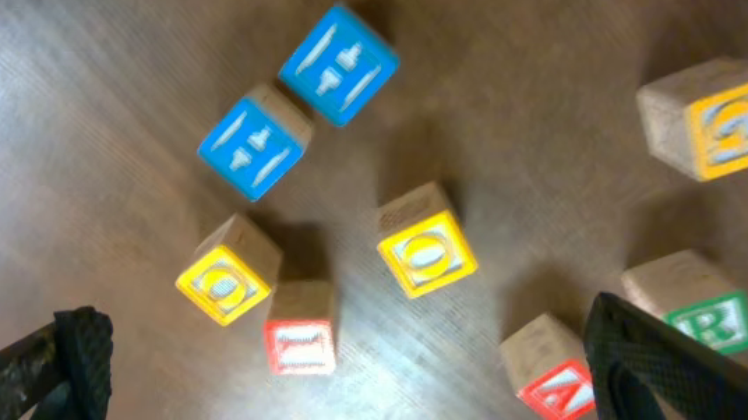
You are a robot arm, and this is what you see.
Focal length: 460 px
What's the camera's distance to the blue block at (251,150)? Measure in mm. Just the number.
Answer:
169
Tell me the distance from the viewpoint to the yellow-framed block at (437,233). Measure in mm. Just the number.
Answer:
177
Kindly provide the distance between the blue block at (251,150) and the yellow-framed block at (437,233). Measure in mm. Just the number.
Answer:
78
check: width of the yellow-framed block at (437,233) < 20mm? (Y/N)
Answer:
N
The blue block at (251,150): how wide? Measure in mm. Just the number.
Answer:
29
